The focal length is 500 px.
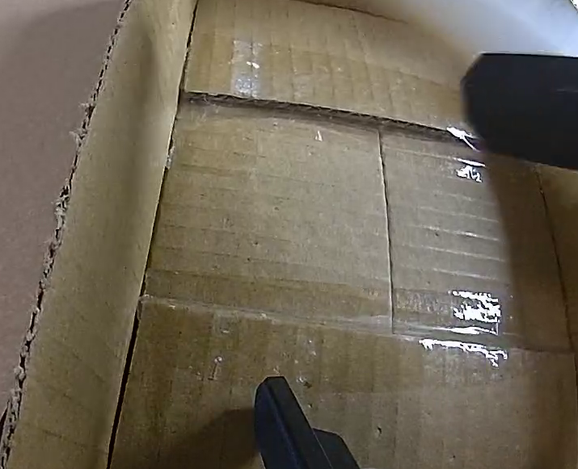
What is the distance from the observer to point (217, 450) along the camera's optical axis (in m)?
0.12

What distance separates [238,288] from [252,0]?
0.15 meters

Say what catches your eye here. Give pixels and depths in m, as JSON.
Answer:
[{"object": "open cardboard box", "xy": [82, 244], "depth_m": 0.088}]

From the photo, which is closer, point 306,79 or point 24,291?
point 24,291

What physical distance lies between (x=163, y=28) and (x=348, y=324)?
0.11m

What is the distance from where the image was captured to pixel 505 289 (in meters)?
0.16

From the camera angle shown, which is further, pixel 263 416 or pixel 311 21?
pixel 311 21

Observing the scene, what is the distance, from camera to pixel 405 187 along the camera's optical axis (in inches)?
6.92

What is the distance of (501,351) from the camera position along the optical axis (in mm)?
151

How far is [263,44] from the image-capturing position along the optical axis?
0.650 feet

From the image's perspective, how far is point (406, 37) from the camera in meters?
0.23

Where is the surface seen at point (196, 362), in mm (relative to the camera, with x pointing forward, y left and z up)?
(127, 24, -34)

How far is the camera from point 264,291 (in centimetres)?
14.3

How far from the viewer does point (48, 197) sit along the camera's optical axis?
5.93 inches

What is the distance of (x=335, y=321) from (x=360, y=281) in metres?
0.02

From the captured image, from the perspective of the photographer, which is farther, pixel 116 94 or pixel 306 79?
pixel 306 79

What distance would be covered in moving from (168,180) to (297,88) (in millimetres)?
66

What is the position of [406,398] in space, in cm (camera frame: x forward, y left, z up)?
(13.6, -3.6, -4.6)
